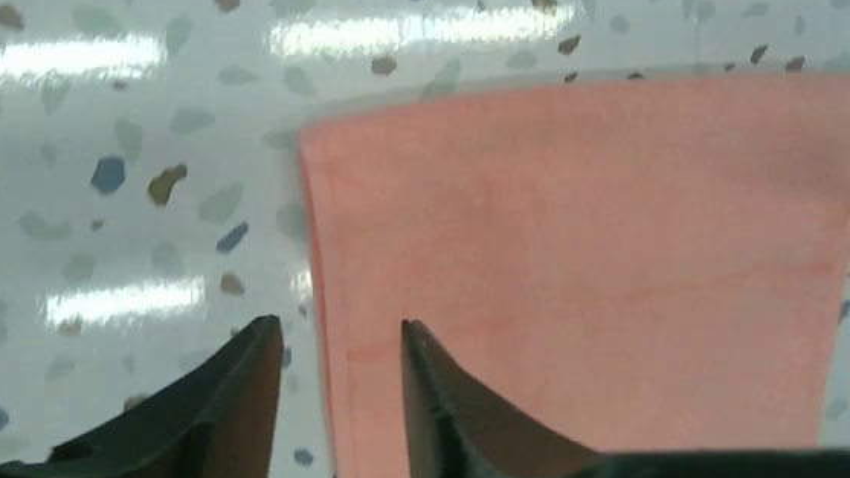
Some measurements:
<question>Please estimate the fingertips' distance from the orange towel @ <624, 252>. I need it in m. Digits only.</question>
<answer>0.179</answer>
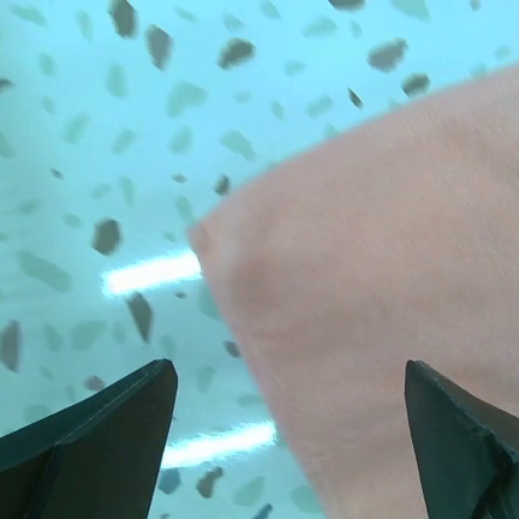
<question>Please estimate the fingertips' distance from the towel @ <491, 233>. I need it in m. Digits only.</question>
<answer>0.147</answer>
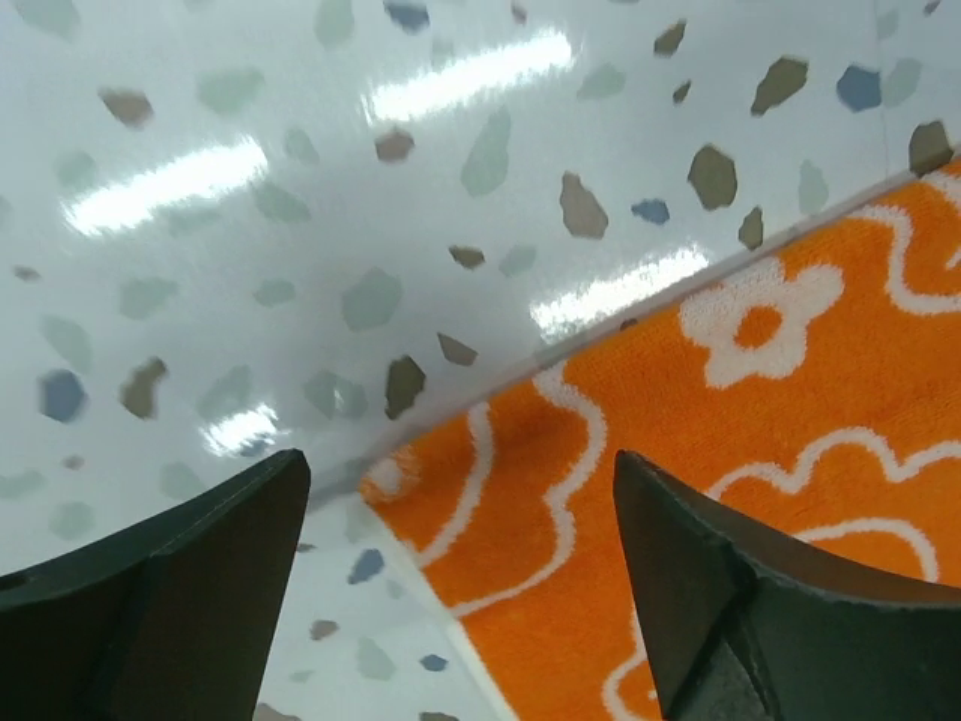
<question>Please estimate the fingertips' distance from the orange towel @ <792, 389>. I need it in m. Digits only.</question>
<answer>0.115</answer>
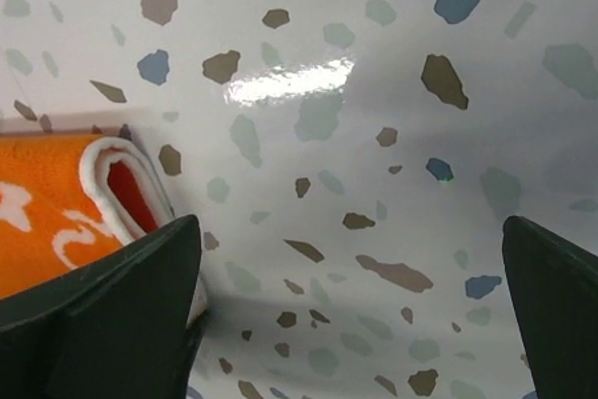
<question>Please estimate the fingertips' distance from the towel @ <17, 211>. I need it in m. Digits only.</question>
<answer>0.192</answer>
